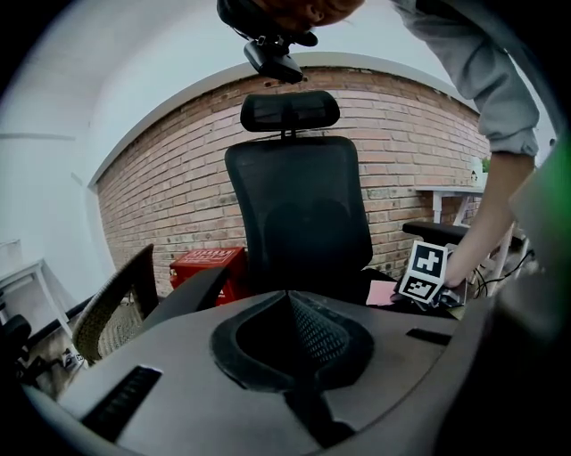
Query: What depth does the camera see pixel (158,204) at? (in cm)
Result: Roughly 72.9 centimetres.
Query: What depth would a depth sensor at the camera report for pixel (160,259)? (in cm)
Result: Approximately 84.0 centimetres.
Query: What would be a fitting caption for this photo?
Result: Fisheye view of an office chair by a brick wall
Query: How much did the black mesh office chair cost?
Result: The photo doesn't show its price, so I can't tell.
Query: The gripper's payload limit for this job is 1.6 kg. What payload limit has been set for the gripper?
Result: 1.6 kg
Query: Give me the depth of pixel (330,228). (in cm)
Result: The depth is 48.2 centimetres.
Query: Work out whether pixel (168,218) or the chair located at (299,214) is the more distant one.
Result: Pixel (168,218) is the more distant one.
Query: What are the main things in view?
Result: Office chair, wicker chair, red box, brick wall, white tables, person, black-and-white marker
